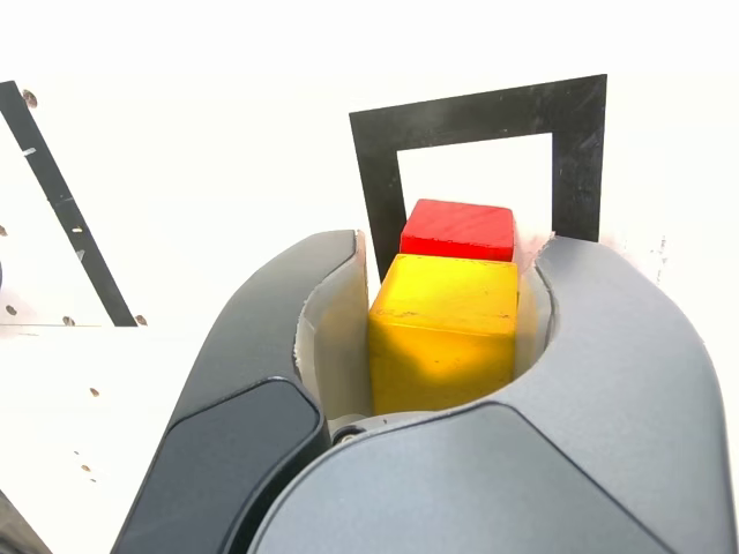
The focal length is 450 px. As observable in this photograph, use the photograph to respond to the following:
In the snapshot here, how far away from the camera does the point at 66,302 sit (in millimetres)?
300

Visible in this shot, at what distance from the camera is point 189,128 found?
0.21 metres

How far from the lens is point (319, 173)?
205 mm

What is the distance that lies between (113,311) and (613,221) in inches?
11.41

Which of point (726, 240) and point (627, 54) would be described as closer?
point (627, 54)

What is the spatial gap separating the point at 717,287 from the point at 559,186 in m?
0.08

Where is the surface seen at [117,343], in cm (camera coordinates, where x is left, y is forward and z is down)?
(17.0, 30.6, 4.5)

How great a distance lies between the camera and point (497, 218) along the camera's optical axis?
0.590 ft

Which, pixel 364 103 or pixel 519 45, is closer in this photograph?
pixel 519 45

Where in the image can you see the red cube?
(458, 231)

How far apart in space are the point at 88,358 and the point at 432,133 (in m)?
0.29

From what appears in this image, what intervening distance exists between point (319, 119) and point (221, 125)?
0.05 m

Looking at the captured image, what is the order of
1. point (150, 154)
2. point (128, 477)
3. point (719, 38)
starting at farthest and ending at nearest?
point (128, 477), point (150, 154), point (719, 38)

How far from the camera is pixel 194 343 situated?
0.28m

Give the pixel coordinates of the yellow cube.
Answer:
[441, 329]

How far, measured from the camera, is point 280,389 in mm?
72

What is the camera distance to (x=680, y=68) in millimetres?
151

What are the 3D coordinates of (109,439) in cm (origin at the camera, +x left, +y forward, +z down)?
(21.4, 37.2, 13.5)

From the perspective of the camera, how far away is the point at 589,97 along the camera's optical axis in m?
0.16

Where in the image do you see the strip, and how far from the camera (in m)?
(57, 208), 0.260 m
